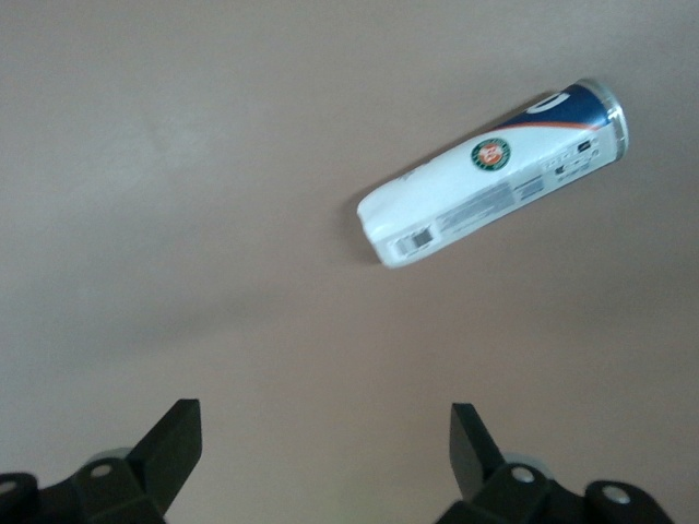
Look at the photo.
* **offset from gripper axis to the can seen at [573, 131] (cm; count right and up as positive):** (18, 15)
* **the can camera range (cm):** 32
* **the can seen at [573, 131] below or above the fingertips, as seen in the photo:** above
